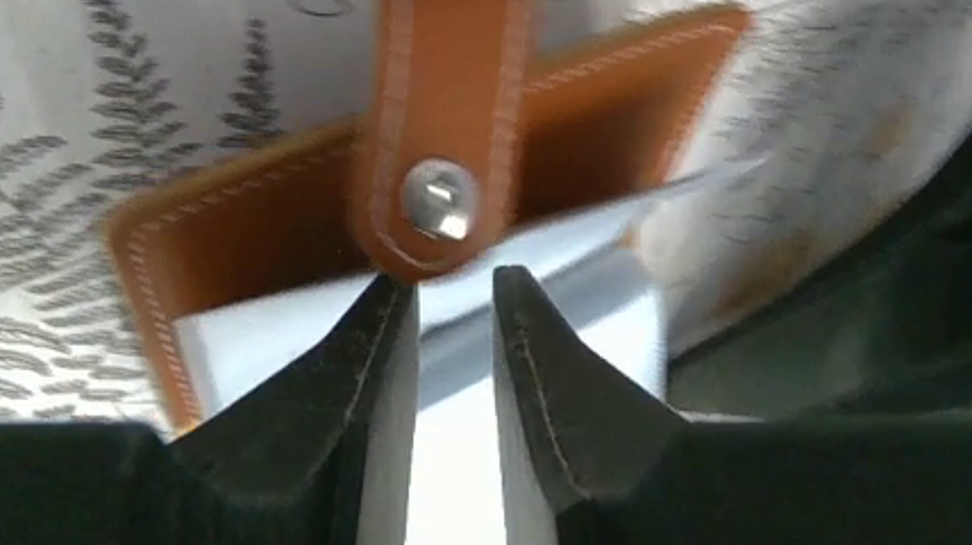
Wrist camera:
How far is the snap strap at (443, 128) from the end effector fingertips? Reply in plain English. Straight-line range from the fingertips to the snap strap at (443, 128): 0.027 m.
